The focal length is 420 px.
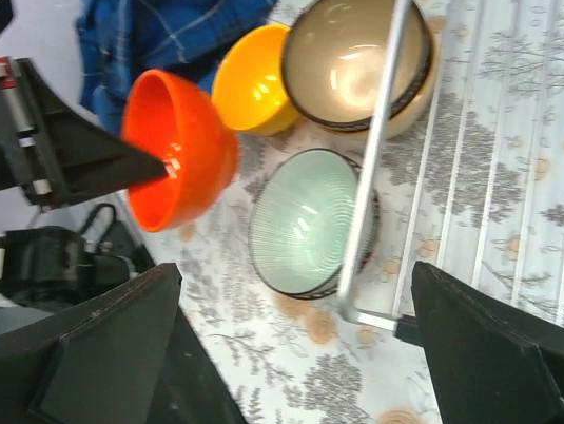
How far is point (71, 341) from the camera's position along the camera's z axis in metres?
0.081

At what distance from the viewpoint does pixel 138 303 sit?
0.113 m

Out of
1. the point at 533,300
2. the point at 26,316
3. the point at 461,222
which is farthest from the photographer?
the point at 26,316

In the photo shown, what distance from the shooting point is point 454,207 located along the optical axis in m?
0.316

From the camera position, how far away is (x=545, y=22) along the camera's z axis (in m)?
0.311

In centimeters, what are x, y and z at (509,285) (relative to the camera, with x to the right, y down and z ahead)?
(15.9, 5.1, 28.0)

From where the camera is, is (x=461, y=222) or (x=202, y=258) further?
(x=202, y=258)

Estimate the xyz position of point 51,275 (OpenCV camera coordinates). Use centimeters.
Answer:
(-22.6, 6.3, 41.1)

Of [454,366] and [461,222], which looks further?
[461,222]

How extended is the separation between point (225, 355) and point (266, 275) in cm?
14.0

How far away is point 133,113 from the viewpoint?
1.048ft

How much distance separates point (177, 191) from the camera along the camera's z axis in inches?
10.15

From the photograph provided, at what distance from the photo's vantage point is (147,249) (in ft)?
1.743

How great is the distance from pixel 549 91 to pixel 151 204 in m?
0.307

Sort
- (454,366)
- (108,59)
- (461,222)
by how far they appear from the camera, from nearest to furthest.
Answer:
(454,366) < (461,222) < (108,59)

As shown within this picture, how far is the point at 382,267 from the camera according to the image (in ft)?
1.114

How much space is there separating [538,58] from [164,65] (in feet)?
1.254

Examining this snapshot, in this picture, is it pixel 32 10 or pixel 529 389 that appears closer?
pixel 529 389

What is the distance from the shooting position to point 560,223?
0.891ft

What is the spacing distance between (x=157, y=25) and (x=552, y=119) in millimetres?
433

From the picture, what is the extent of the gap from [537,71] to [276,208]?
0.227 meters

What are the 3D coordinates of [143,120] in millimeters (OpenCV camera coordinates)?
(-106, -70, 325)

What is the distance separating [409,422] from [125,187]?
10.73 inches
